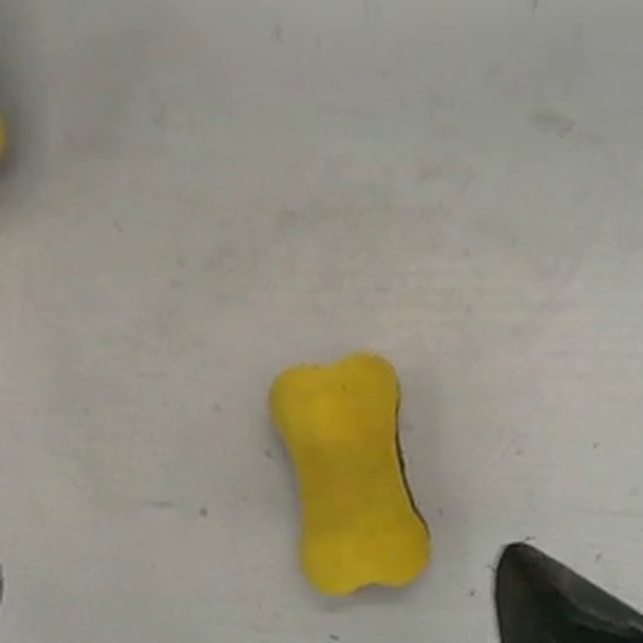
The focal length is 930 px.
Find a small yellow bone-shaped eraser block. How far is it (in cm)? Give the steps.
Position in the image: (349, 474)
Endpoints: (328, 365), (372, 585)
Size in pixels = √((372 − 328)² + (585 − 365)²) = 224 px
True size ≈ 6.8 cm
Distance from the camera = focal length × true size ÷ size in pixels = 930 × 6.8 ÷ 224 = 28.2 cm
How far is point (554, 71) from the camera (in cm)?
29.1
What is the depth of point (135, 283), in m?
0.31
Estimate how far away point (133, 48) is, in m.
0.31
